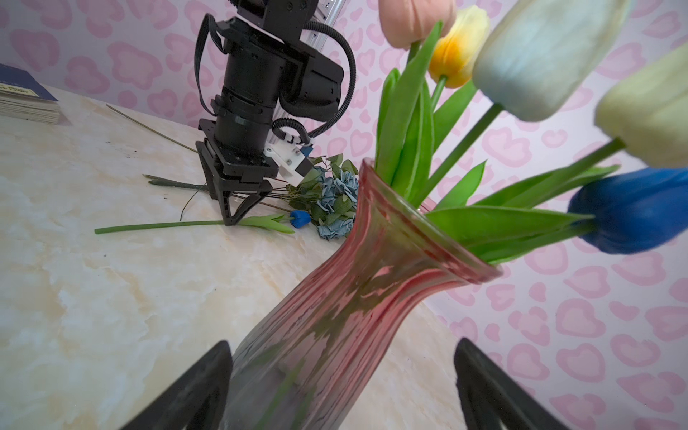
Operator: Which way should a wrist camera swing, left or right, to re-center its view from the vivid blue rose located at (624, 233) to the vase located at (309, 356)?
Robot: left
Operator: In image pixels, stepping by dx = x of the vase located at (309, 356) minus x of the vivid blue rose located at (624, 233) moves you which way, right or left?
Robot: left
